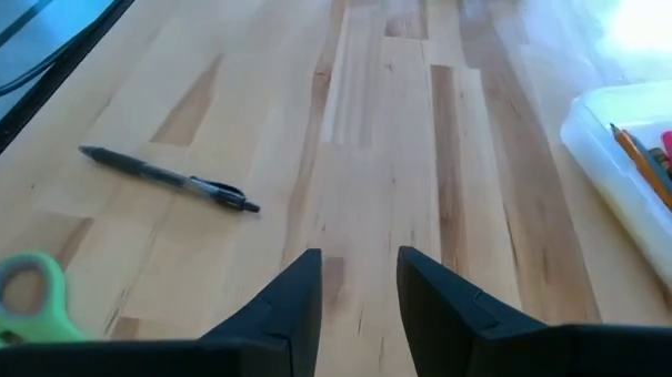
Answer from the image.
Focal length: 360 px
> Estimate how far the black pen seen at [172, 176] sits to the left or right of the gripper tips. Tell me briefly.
For the black pen seen at [172, 176]: 4.4 in to the left.
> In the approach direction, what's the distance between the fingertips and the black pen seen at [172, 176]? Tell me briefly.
Roughly 5.4 in.
